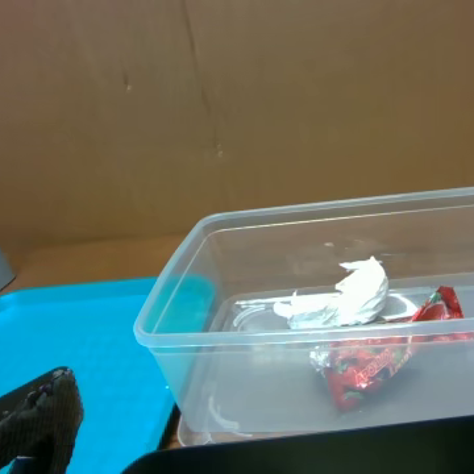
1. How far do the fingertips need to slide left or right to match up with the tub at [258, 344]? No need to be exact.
14 mm to the left
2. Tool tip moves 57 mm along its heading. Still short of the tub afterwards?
yes
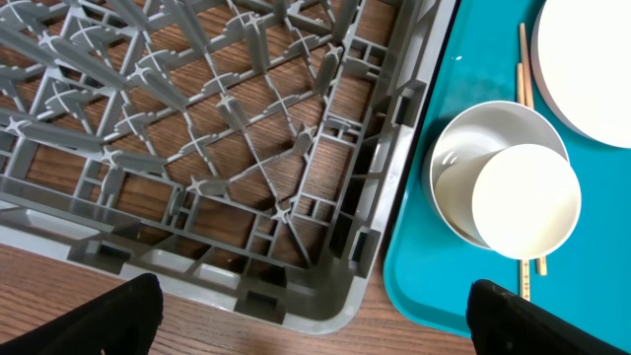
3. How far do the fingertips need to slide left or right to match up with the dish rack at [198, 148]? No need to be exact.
97 mm to the left
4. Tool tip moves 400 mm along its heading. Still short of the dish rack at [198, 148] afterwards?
no
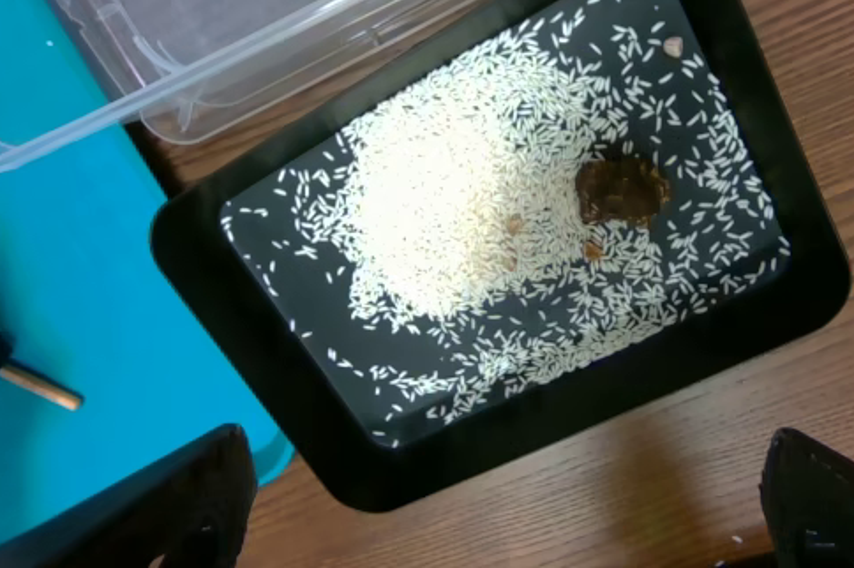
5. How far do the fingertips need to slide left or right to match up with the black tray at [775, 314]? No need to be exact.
129 mm to the right
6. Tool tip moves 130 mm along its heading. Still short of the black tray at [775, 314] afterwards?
yes
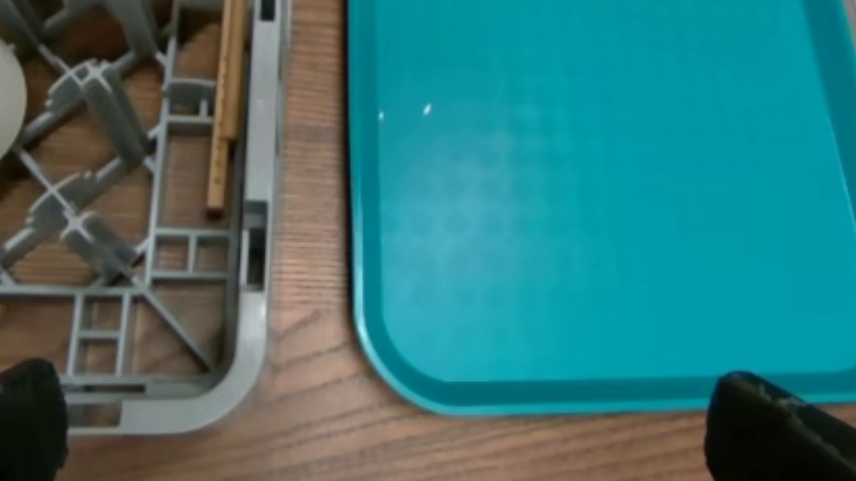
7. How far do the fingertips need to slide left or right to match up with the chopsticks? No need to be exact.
76 mm to the left
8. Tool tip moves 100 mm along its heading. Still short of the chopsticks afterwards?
yes
